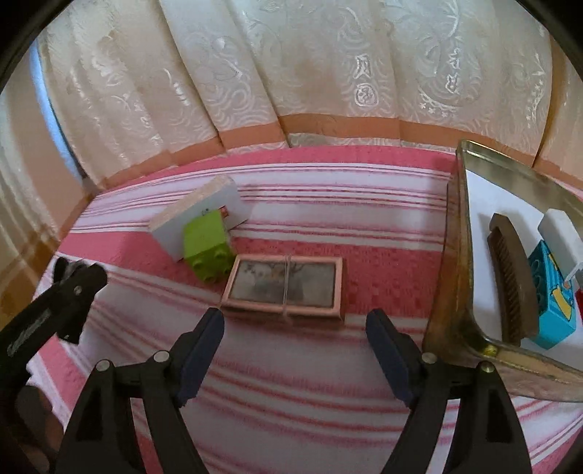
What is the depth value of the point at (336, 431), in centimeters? 8.4 centimeters
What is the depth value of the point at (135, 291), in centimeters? 16.4 centimeters
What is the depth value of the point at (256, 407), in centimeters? 9.8 centimeters
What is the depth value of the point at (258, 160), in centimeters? 27.1 centimeters
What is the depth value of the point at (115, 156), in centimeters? 30.5 centimeters
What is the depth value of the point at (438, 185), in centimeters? 18.8 centimeters
